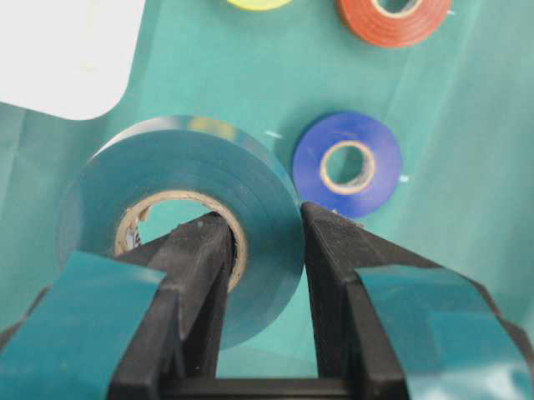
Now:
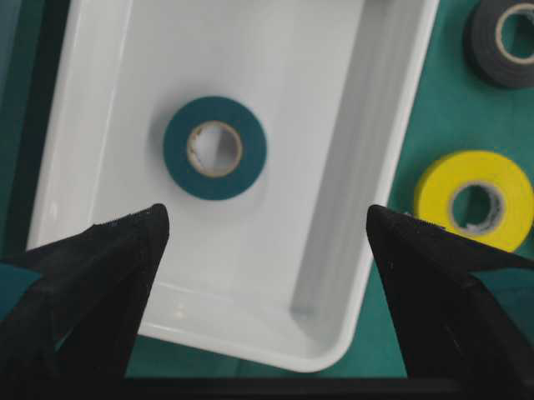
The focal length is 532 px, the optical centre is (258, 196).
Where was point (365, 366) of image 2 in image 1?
hidden
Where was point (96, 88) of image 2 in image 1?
out of view
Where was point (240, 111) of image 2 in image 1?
out of view
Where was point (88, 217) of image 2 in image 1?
out of view
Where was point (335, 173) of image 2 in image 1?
out of view
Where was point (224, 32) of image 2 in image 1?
out of view
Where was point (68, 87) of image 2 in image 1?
out of view
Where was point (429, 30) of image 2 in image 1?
out of view
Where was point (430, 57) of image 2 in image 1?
out of view
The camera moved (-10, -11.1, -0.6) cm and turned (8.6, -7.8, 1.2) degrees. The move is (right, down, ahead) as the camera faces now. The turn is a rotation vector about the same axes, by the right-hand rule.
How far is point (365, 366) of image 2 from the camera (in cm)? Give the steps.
Match in image 1: hidden, so can't triangulate
Depth by eye ≈ 38.4 cm
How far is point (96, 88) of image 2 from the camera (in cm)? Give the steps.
Match in image 1: out of view, so can't triangulate
Depth by eye ≈ 35.7 cm
